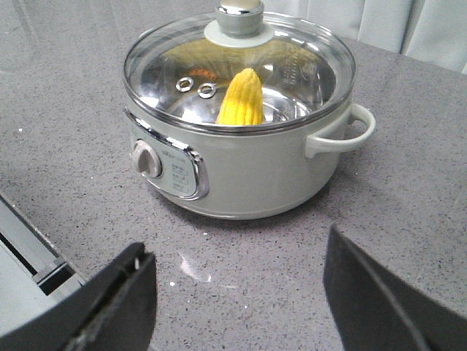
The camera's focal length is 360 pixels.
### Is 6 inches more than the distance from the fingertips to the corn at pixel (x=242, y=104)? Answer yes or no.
no

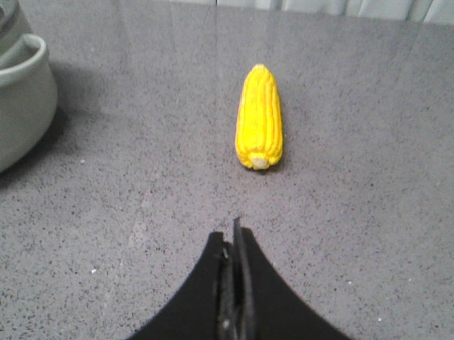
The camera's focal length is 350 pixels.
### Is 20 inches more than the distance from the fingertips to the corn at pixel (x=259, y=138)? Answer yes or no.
yes

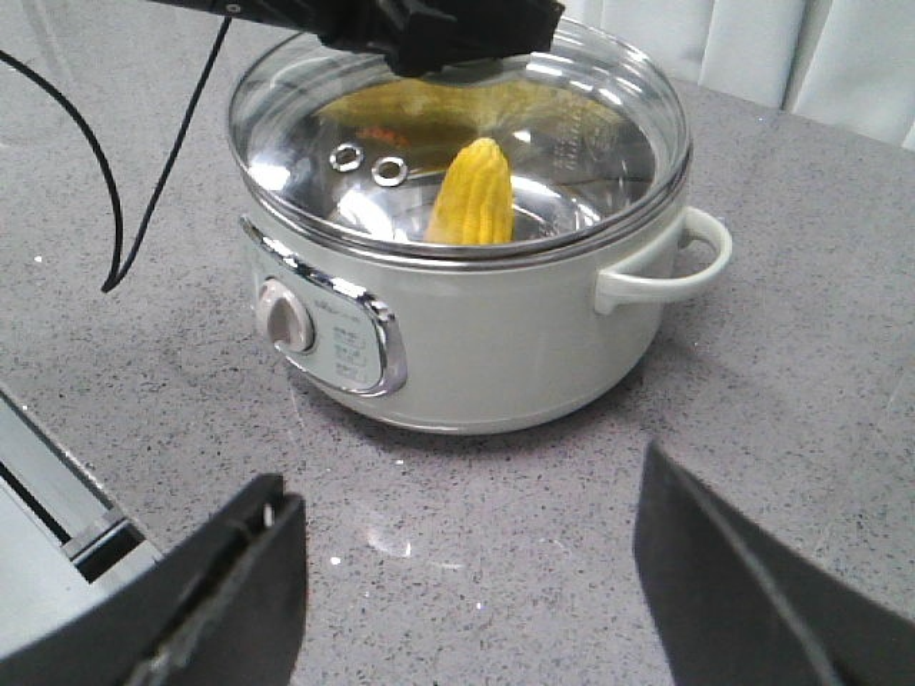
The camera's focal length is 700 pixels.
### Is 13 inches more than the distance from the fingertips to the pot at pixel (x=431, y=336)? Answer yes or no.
yes

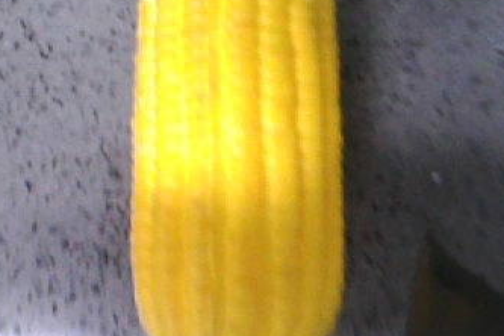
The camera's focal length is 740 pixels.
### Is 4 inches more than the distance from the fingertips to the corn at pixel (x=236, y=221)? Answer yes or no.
yes

